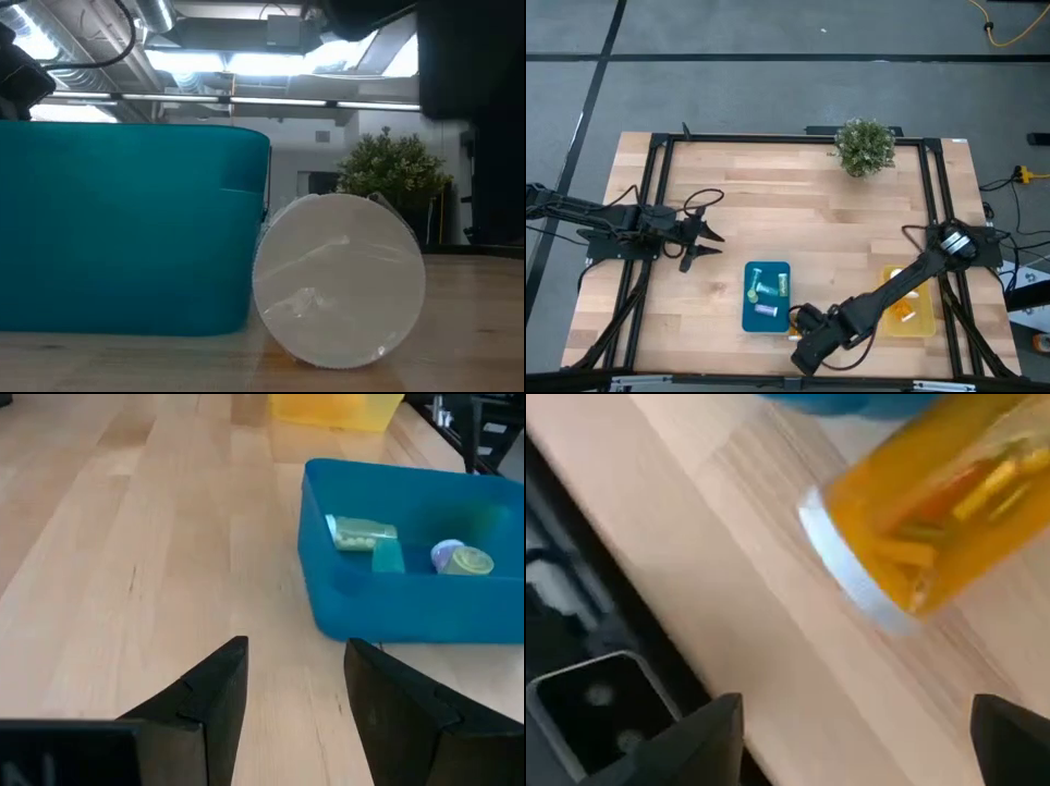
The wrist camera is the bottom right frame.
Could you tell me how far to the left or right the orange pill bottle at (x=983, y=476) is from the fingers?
25 millimetres right
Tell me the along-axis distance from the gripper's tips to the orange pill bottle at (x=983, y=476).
14 millimetres
